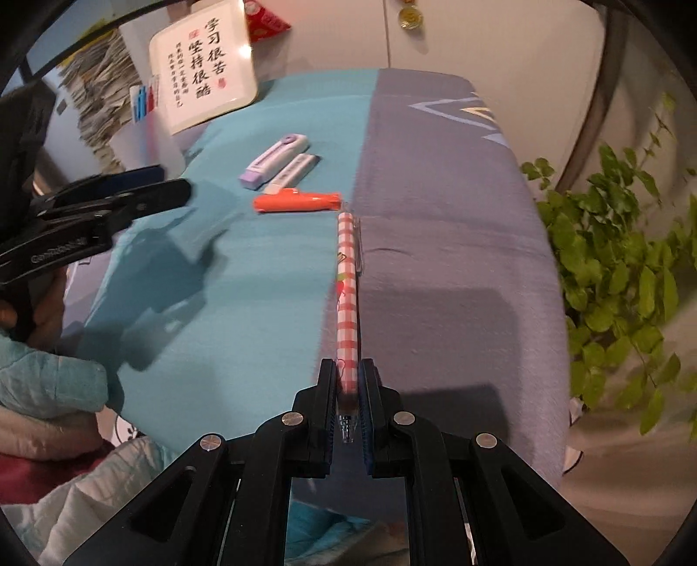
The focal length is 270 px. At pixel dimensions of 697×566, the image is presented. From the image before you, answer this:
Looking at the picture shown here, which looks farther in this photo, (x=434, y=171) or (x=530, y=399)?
(x=434, y=171)

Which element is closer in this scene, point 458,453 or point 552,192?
point 458,453

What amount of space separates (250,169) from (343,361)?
0.186 m

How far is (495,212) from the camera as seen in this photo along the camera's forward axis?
0.554 feet

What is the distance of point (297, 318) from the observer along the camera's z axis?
0.148m

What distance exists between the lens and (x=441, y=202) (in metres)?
0.178

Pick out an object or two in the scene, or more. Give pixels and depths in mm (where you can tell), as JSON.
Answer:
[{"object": "framed calligraphy board", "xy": [203, 70]}, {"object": "table cloth", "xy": [436, 174], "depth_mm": 194}, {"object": "green plant", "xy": [619, 270]}, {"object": "red-and-white checked pen", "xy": [347, 296], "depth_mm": 140}]

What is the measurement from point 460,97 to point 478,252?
0.286 meters

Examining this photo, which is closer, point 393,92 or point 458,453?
point 458,453

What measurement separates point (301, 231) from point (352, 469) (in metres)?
0.148

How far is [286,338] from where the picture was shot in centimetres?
14.3

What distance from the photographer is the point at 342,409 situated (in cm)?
11.0

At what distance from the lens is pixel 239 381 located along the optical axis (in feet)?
0.439

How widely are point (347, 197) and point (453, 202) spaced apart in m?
0.078

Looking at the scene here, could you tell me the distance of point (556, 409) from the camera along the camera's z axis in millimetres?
103

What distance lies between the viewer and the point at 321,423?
0.251 ft

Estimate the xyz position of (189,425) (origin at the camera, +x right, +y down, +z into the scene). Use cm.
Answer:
(-9.1, 7.4, 12.3)

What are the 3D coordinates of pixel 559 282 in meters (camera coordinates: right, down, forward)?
(0.142, -0.010, 0.138)
